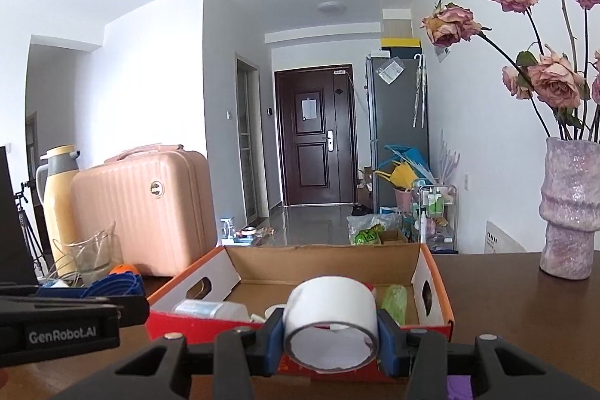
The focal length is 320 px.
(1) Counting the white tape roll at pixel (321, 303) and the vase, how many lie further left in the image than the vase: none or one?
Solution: one
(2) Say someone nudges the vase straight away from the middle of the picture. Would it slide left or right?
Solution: right
